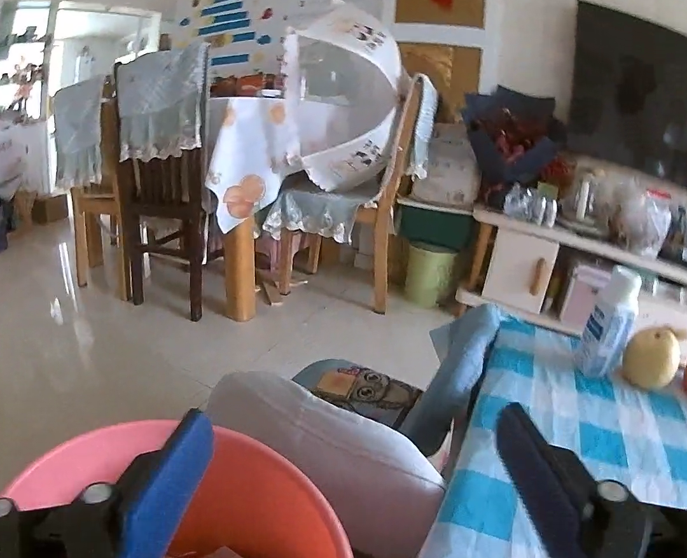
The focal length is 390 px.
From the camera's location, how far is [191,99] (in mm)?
976

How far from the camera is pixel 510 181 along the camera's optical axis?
4.478ft

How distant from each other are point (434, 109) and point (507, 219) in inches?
20.06

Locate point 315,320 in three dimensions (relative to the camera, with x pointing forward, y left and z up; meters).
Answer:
(1.448, 0.103, -0.153)

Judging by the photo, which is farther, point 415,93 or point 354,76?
point 354,76

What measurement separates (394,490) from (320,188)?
1270mm

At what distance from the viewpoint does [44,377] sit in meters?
0.957

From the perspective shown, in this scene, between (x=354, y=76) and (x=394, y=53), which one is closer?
(x=394, y=53)

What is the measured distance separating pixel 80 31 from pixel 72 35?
100 mm

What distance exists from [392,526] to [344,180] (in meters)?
1.226

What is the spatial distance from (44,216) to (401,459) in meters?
3.452

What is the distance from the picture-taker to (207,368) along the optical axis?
1108 millimetres

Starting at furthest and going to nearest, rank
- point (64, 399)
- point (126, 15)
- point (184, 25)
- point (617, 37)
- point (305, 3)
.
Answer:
point (126, 15) > point (184, 25) > point (305, 3) > point (617, 37) > point (64, 399)

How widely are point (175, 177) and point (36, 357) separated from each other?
81.1cm

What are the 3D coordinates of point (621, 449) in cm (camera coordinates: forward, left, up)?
(28.1, -27.0, -16.1)

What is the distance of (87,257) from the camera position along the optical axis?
170.7 cm

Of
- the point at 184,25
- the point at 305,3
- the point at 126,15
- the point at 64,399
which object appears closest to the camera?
the point at 64,399

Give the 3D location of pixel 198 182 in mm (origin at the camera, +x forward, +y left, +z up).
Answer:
(1145, 454, 308)

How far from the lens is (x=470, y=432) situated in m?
0.313

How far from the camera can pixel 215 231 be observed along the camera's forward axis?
4.432 feet

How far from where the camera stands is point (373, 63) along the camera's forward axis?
1085mm

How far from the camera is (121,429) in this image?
0.685ft
